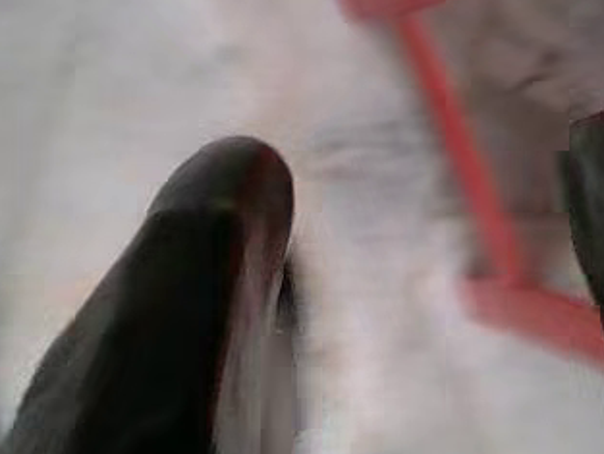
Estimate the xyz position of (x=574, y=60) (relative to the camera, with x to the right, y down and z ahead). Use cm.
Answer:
(22.5, -13.8, 62.5)

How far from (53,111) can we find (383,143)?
265 millimetres

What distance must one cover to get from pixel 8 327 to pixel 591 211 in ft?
2.023

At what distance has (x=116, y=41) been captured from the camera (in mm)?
612

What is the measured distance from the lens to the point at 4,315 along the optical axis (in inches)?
25.07

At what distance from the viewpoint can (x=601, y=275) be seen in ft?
0.291

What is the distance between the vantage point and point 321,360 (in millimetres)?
651

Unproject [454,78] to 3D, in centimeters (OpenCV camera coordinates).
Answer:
(12.4, -12.2, 61.9)

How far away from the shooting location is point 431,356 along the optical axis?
652 millimetres

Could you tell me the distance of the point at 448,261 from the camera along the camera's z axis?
64.2 cm

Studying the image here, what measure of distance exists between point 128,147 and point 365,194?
7.66 inches

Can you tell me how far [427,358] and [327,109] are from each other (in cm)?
22.2

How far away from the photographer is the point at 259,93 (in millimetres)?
621

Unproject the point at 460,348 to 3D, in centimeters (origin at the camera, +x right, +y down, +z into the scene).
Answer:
(13.3, 9.9, 65.1)

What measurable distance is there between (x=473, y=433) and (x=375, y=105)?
11.26 inches

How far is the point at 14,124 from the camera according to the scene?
61.8cm

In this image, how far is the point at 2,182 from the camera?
623mm
